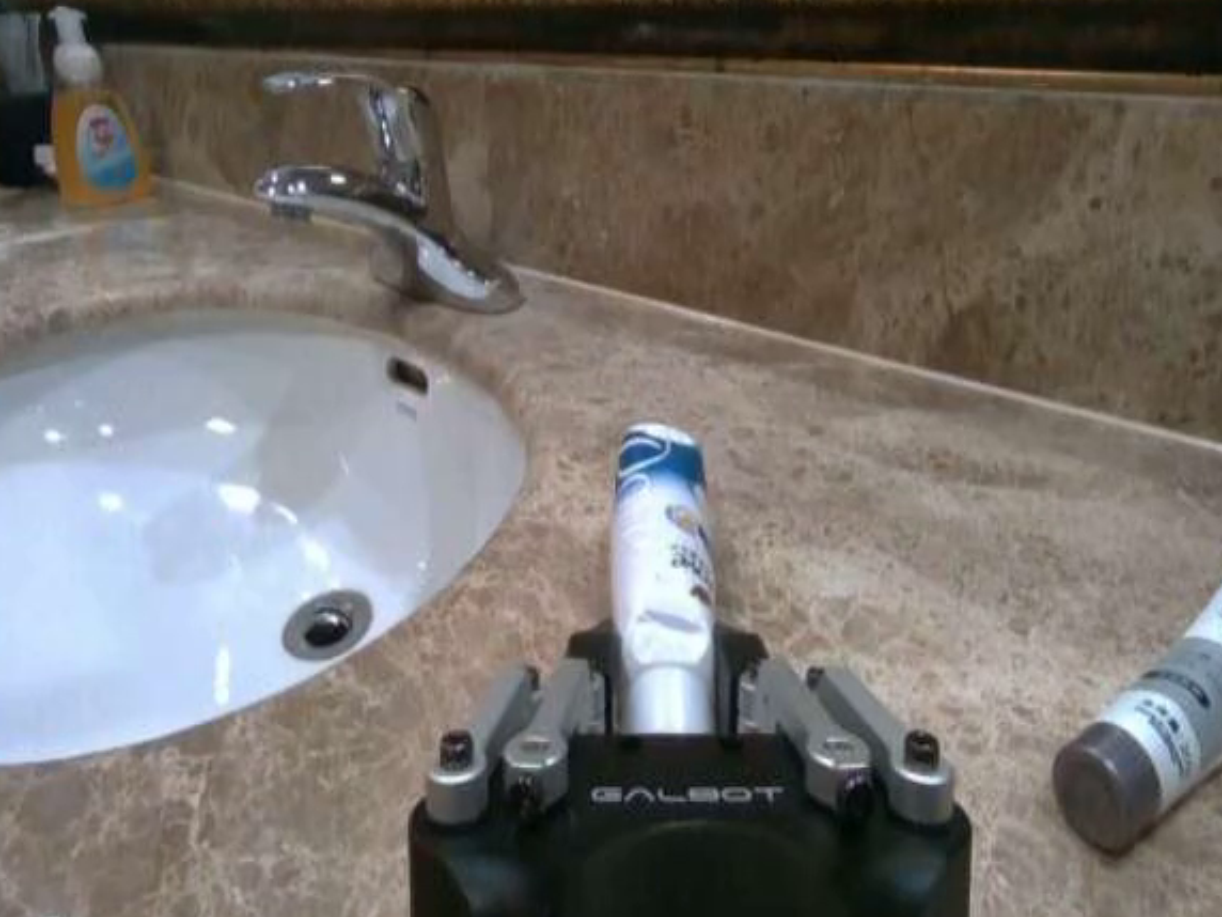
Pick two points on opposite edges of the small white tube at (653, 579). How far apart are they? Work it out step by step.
Actual size: about 3.3 cm
Endpoints: (612, 581), (715, 577)
Size in the image = sqrt((715 - 612)^2 + (581 - 577)^2) = 103 px
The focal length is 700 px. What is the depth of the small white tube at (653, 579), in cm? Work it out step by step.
Depth = focal length * actual size / size in the image = 700 * 3.3 / 103 = 22.4 cm
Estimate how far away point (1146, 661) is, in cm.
23.6
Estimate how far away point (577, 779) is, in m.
0.128
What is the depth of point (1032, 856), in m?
0.186
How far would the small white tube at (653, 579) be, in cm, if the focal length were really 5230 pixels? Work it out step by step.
Depth = focal length * actual size / size in the image = 5230 * 3.3 / 103 = 167.6 cm
